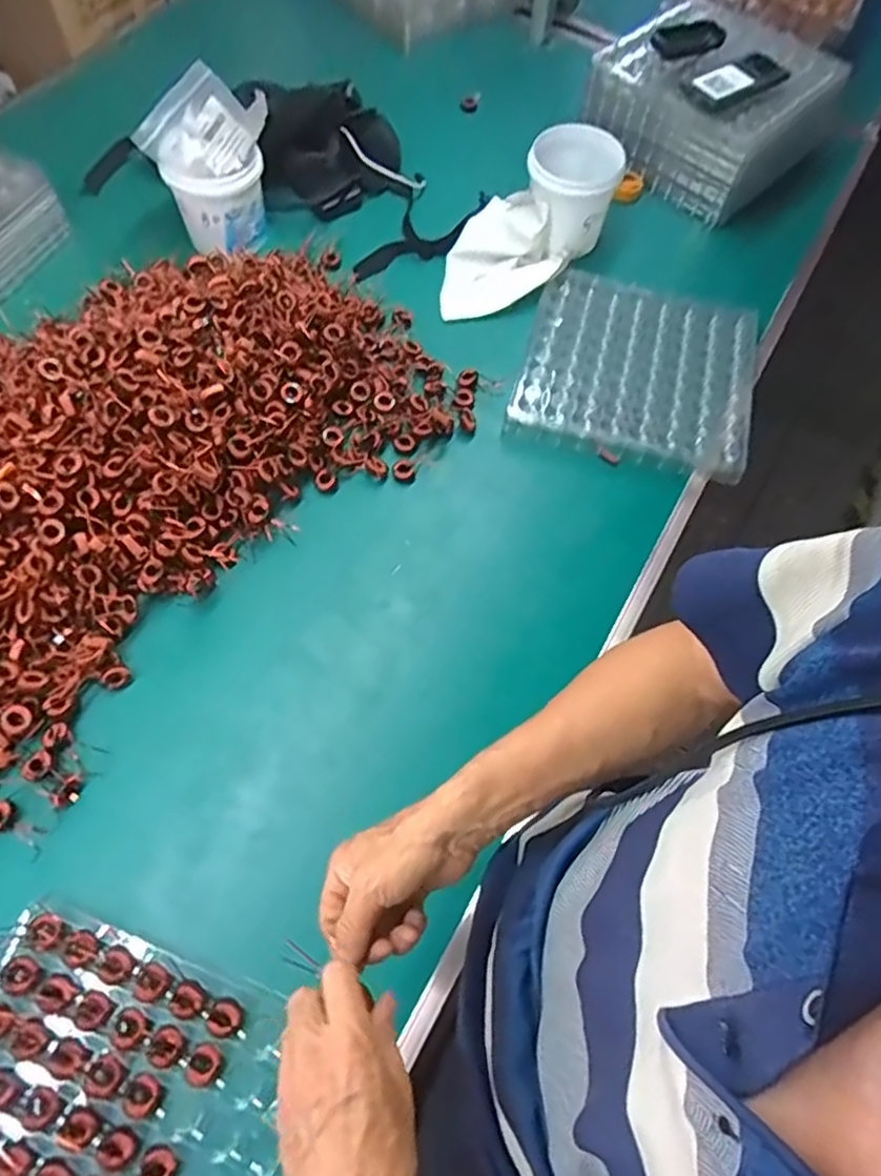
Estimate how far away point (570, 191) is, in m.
0.86
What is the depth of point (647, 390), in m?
0.85
